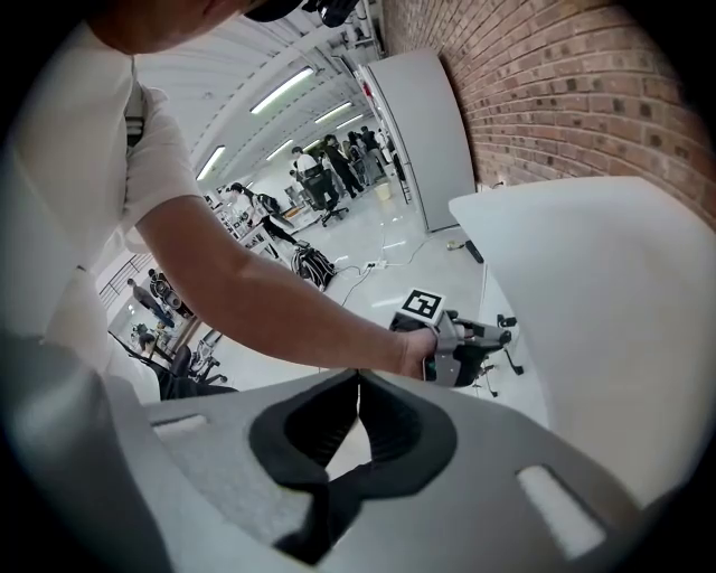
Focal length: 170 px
distance camera point 379,300
In inches, please. Number only.
=> 47.6
How much depth separates point 454,378 from point 252,372? In inches, please. Number only.
=> 42.9
Estimate depth: point 260,290. In inches, please. Number only.
=> 6.4
How far would I have to move to get from point 446,285 to point 379,300 in a straight line? In inches, please. Number only.
=> 18.6
Find the distance between point 417,304 and the camera. In inches, please. Number only.
=> 10.1
Depth-wise, how much farther is point 446,285 than point 322,353? In inches, please. Number only.
=> 33.2
What is the Euclidean distance between point 260,290 and point 454,378? In inches, please. Number only.
=> 10.6
